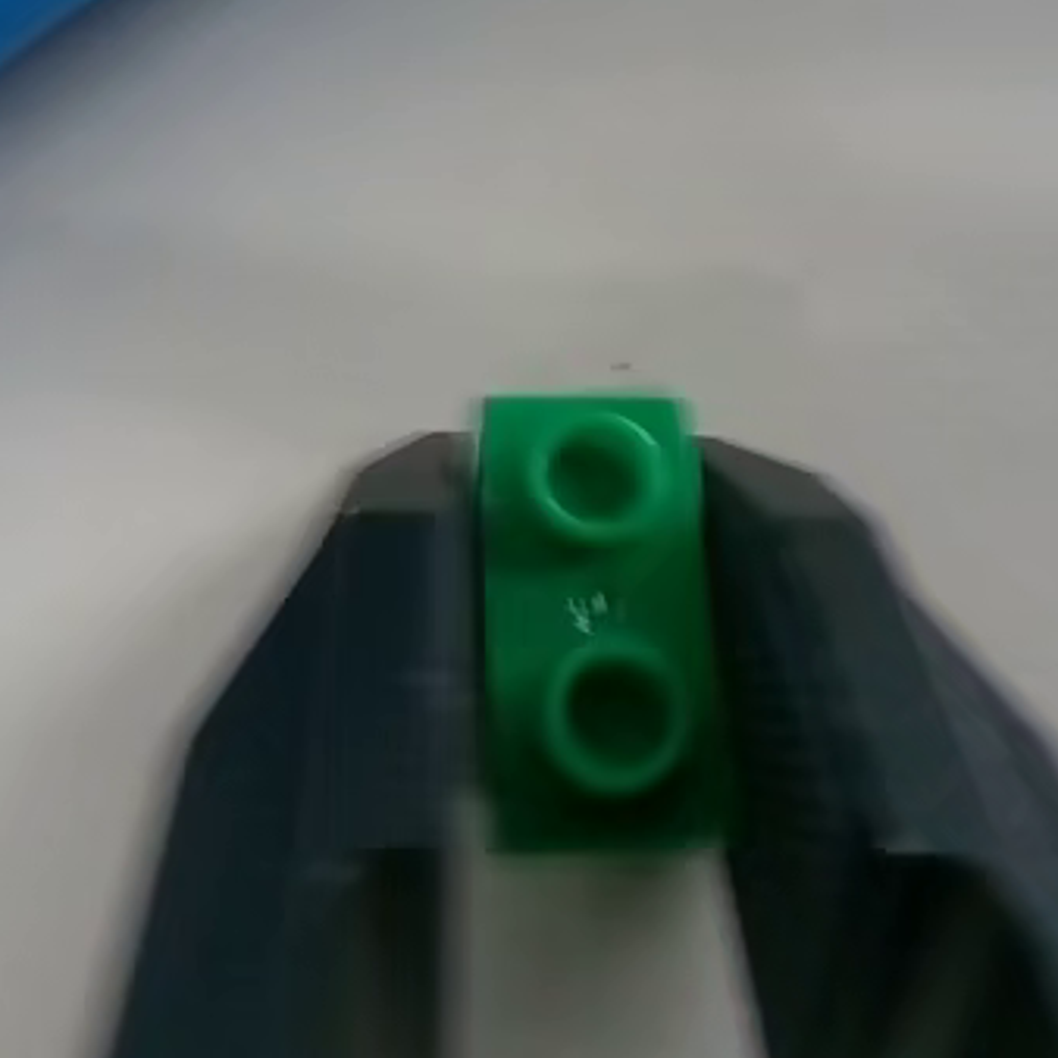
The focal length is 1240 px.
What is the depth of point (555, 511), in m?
0.086
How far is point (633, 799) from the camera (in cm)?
8.1
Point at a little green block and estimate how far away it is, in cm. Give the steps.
Position in the image: (586, 621)
Opposite edges: (597, 394), (604, 851)
Size in pixels = √((604 − 597)² + (851 − 394)²) = 457 px
Physical size ≈ 3.2 cm
Depth = focal length × physical size ÷ size in pixels = 1240 × 3.2 ÷ 457 = 8.7 cm
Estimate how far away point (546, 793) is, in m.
0.083
